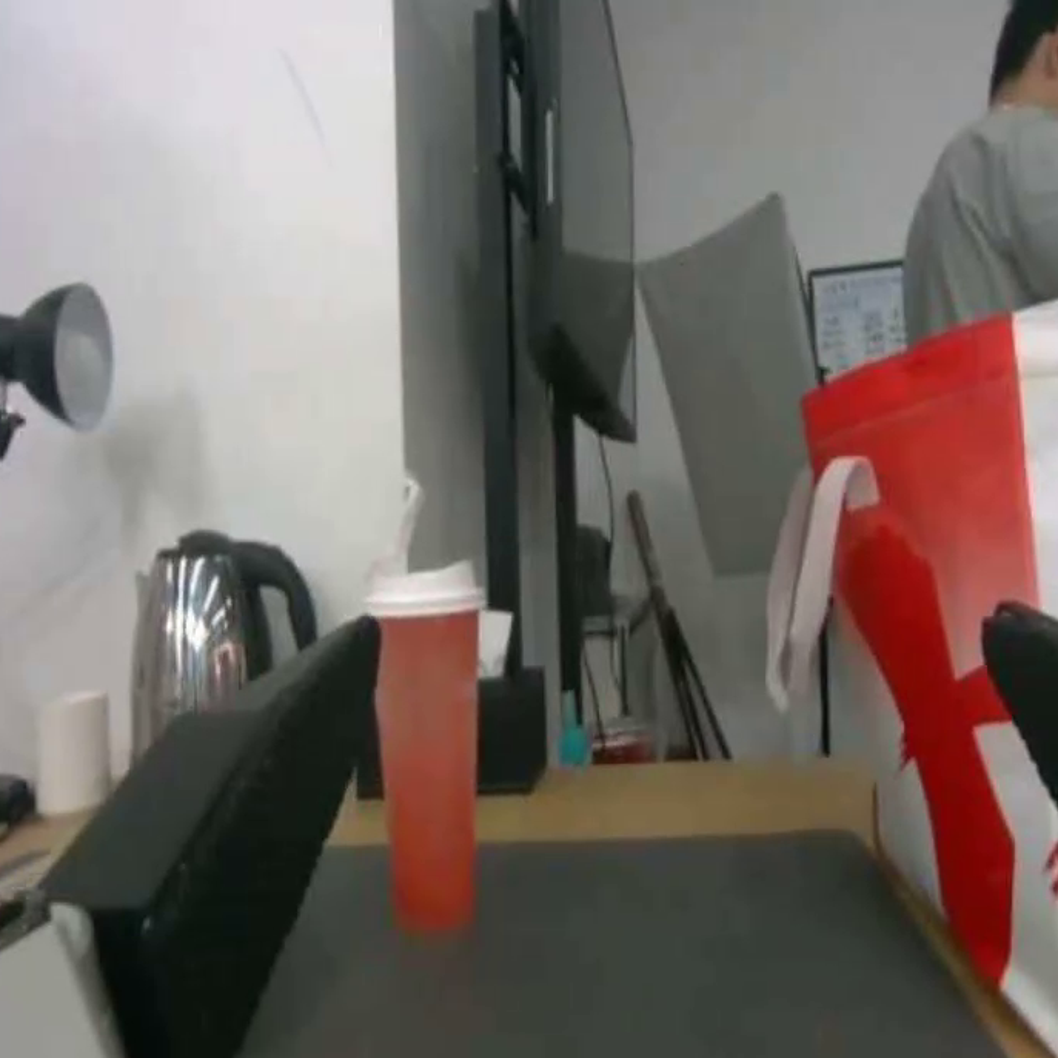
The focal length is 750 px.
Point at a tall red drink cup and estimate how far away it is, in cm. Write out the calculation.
Position in the image: (427, 739)
Endpoints: (380, 752), (475, 744)
Size in the image = sqrt((475 - 380)**2 + (752 - 744)**2) = 95 px
Actual size ~ 6.6 cm
Depth = focal length * actual size / size in the image = 750 * 6.6 / 95 = 52.1 cm
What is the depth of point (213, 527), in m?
0.997
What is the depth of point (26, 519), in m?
1.025
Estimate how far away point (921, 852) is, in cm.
44.9
